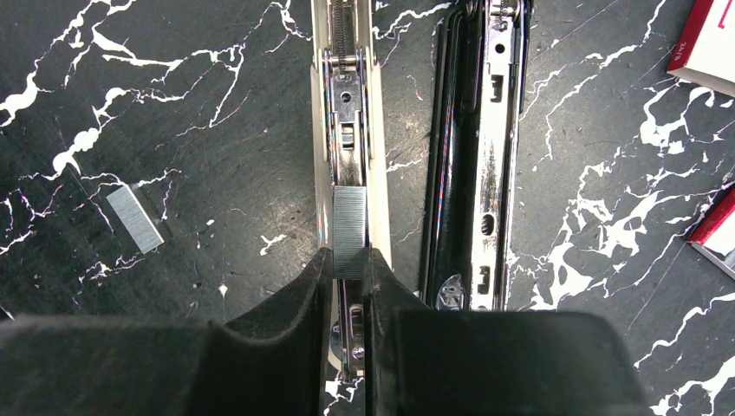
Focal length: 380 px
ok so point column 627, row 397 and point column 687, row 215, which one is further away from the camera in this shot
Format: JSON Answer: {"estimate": "point column 687, row 215"}
